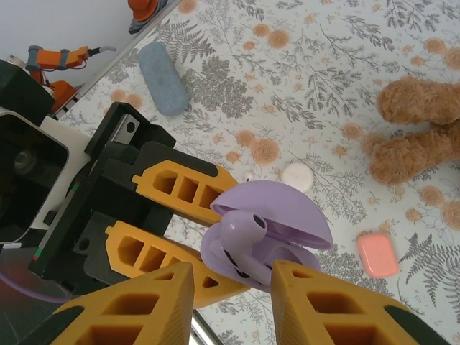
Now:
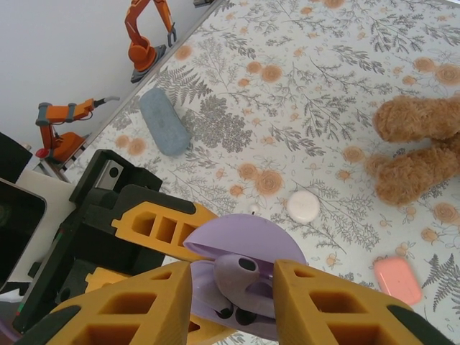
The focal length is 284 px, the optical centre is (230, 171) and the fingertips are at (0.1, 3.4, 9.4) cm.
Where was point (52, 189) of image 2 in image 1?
[69, 138]
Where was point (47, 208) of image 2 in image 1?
[69, 157]
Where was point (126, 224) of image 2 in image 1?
[147, 181]
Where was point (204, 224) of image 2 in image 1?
[232, 188]
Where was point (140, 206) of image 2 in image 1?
[161, 164]
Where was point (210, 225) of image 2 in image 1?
[240, 189]
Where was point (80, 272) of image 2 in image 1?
[100, 224]
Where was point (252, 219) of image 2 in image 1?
[281, 187]
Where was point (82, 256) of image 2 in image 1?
[98, 209]
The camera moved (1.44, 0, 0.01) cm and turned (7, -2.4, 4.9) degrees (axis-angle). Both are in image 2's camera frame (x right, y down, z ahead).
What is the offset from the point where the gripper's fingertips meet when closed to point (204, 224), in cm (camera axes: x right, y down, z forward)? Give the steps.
Same point in image 1: (232, 188)
Lens distortion: small
With the camera's turn undone = (232, 188) rotated by (-7, 2.4, -4.9) degrees = (247, 223)
Shift in x = 247 - 204 = 43 px
Pixels from centre = 247 - 230 = 17 px
Depth = (focal length × move right - pixels from centre × move ahead) / shift = (284 × 1.44 - 17 × 0.01) / 43 = (408.96 - 0.17) / 43 = 408.79 / 43 = 9.5 cm
Right of the camera = (x - centre x) × depth / focal length = (204 - 230) × 9.5 / 284 = -0.9 cm
Down from the camera = (y - centre y) × depth / focal length = (224 - 171) × 9.5 / 284 = 1.8 cm
From the fingertips = (right, down, depth) - fingertips = (-0.9, 1.8, 9.5) - (0.1, 3.4, 9.4) = (-1.0, -1.6, 0.1) cm
Between the fingers? maybe
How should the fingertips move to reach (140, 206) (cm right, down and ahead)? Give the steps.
Same point in image 1: (161, 164)
Lens distortion: small
With the camera's turn undone = (161, 164) rotated by (-7, 2.4, -4.9) degrees = (174, 204)
Shift in x = 174 - 140 = 34 px
Pixels from centre = 174 - 230 = -56 px
Depth = (focal length × move right - pixels from centre × move ahead) / shift = (284 × 1.44 - (-56) × 0.01) / 34 = (408.96 - (-0.56)) / 34 = 409.52 / 34 = 12.0 cm
Right of the camera = (x - centre x) × depth / focal length = (140 - 230) × 12.0 / 284 = -3.8 cm
Down from the camera = (y - centre y) × depth / focal length = (206 - 171) × 12.0 / 284 = 1.5 cm
From the fingertips = (right, down, depth) - fingertips = (-3.8, 1.5, 12.0) - (0.1, 3.4, 9.4) = (-3.9, -1.9, 2.6) cm
Between the fingers? no
